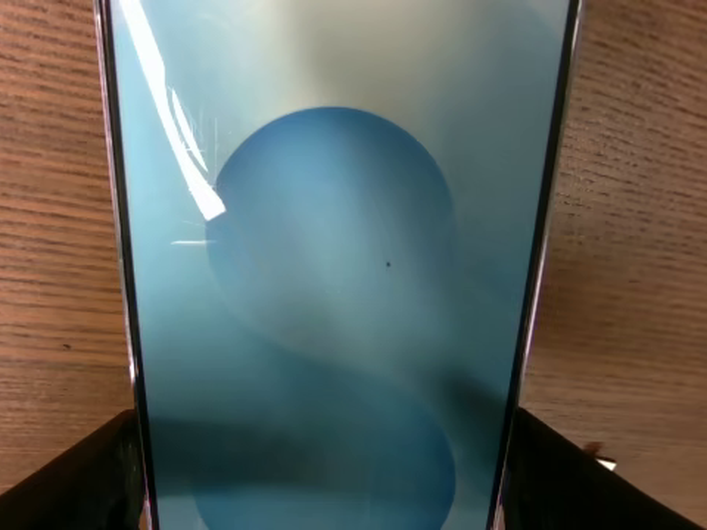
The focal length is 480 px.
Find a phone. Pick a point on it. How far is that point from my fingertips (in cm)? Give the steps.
Where the fingertips would meet: pixel (318, 435), depth ≈ 9.5 cm
Phone: pixel (333, 127), depth ≈ 7.1 cm
Forward = object depth - fingertip depth = 7.1 - 9.5 = -2.4 cm
Right of the fingertips ≈ 0.2 cm
Down from the fingertips ≈ -5.4 cm
Distance = sqrt(forward^2 + right^2 + down^2) = sqrt((-2.4)^2 + 0.2^2 + (-5.4)^2) = 5.9 cm
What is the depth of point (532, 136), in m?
0.073
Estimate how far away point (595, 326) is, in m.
0.141
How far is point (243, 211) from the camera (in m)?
0.073
